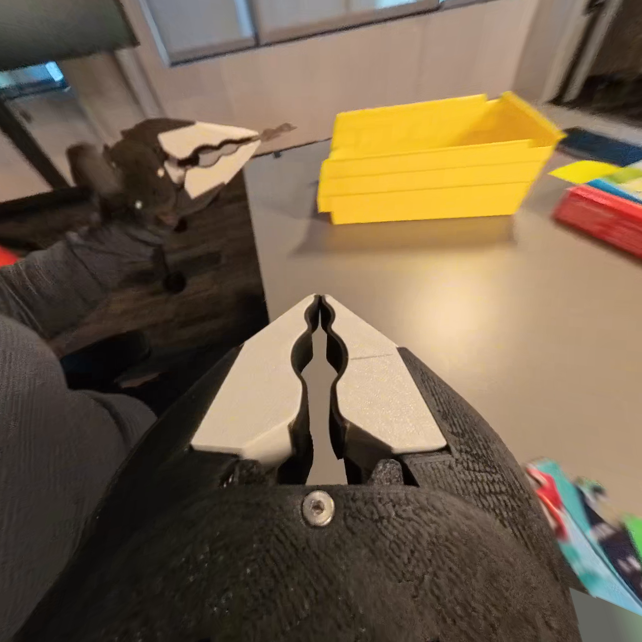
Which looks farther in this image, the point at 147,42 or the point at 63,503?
the point at 147,42

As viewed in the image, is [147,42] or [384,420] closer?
[384,420]

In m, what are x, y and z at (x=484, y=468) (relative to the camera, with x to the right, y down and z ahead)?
(0.036, 0.033, 0.060)

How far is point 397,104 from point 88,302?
10.523ft

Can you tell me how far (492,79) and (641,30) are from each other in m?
1.045

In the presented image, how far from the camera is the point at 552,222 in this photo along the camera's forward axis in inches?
14.72

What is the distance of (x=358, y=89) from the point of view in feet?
8.019

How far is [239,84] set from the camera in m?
2.219

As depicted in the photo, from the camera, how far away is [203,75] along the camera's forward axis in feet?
6.986

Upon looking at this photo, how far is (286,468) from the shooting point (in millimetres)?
221

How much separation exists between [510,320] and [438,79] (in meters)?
3.325

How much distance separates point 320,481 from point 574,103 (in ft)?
13.070

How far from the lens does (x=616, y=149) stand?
476mm

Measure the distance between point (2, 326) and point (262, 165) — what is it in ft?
1.964

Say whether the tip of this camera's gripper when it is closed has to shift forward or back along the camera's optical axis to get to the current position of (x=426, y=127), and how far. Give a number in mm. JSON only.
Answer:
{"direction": "forward", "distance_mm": 325}

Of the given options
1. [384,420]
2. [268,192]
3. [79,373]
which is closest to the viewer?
[384,420]

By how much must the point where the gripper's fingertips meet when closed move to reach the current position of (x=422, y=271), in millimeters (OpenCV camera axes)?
(131, -50, 192)

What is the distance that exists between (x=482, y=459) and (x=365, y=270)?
316 mm

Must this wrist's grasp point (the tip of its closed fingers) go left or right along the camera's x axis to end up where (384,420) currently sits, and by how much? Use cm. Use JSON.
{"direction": "right", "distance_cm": 1.7}

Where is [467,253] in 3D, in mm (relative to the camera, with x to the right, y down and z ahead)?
(193, -89, 355)

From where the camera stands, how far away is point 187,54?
2074 millimetres

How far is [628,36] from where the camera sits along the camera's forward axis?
89.82 inches

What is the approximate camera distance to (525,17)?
2.381 meters

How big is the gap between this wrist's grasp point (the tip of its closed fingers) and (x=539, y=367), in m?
0.225

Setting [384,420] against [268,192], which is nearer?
[384,420]

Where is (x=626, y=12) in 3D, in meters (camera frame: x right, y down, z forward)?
(2.527, -2.552, 2.228)

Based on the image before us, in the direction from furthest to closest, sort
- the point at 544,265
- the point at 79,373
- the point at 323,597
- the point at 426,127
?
the point at 426,127 > the point at 79,373 > the point at 544,265 > the point at 323,597
